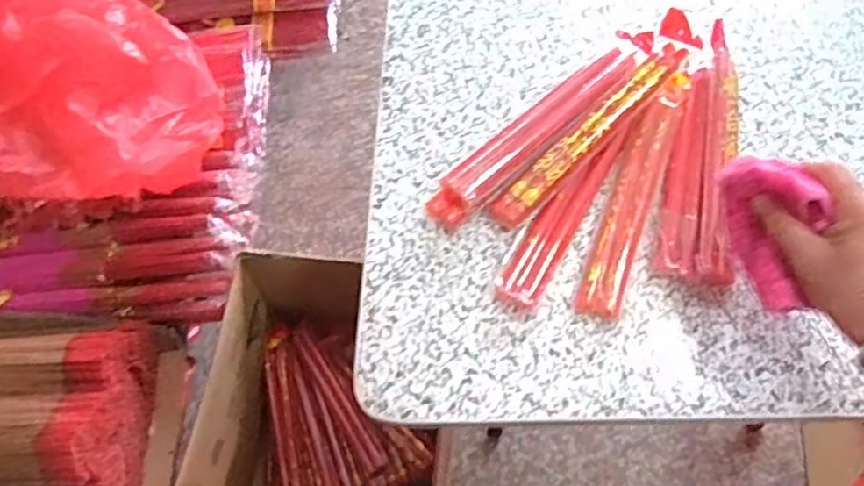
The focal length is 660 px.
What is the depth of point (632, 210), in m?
0.604
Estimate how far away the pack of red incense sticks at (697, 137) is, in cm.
63.0
